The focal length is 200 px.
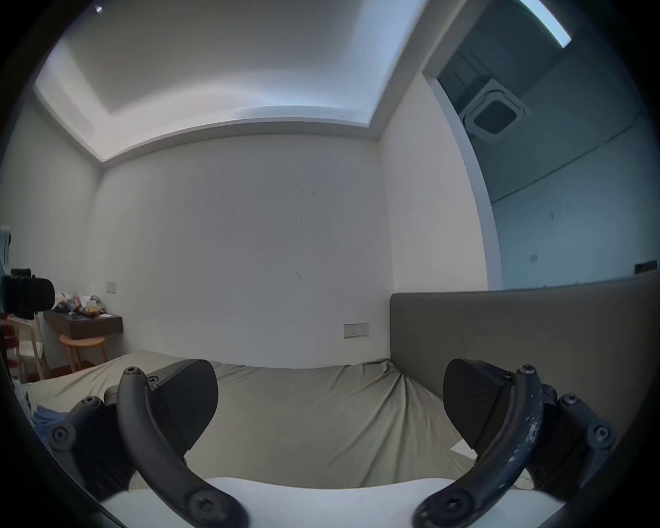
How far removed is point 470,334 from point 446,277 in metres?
0.320

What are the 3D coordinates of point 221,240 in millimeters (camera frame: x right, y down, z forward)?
(-782, -170, 1290)

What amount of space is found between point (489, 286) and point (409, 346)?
23.92 inches

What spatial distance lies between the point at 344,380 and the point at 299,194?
1.294 metres

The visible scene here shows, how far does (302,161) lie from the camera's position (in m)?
1.459

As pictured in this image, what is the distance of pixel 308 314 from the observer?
1.303 m

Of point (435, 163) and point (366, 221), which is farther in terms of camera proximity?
point (366, 221)

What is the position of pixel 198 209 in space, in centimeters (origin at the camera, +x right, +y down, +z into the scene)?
(-102.2, -42.0, 129.3)

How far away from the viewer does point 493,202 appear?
3.953 meters

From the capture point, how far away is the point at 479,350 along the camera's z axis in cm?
51.5

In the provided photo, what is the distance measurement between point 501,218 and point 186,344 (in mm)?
6260

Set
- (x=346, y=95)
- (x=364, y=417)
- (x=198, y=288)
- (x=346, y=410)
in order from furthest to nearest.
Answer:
(x=346, y=95)
(x=198, y=288)
(x=346, y=410)
(x=364, y=417)

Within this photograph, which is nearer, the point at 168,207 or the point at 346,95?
the point at 168,207

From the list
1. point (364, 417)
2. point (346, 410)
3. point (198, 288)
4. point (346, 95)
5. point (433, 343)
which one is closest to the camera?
point (364, 417)

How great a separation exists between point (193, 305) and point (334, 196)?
1.323 metres

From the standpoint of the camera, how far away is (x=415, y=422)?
0.563m

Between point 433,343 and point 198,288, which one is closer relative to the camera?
point 433,343

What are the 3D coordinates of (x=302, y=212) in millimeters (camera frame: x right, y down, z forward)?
(-200, -372, 1397)

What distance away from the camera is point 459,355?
0.607 m

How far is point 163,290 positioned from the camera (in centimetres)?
117.0

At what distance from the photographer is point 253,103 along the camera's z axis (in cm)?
138.7

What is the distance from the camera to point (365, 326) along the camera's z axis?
1.338 meters

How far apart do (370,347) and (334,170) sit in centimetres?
137.0
